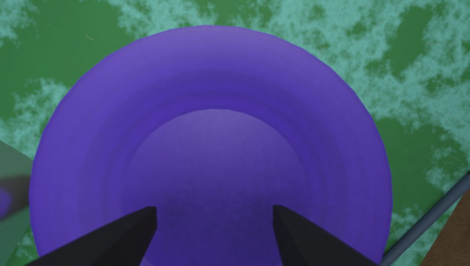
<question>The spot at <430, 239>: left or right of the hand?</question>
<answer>right</answer>
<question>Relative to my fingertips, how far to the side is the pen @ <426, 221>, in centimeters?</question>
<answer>right 15.4 centimeters</answer>
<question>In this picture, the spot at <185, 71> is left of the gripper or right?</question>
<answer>left</answer>
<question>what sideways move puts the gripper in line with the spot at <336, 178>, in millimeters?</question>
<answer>right 83 millimeters</answer>
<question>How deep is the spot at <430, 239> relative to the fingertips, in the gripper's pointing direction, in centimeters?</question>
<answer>5.5 centimeters</answer>
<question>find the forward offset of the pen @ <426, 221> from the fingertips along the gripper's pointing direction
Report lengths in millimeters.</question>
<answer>49 millimeters</answer>
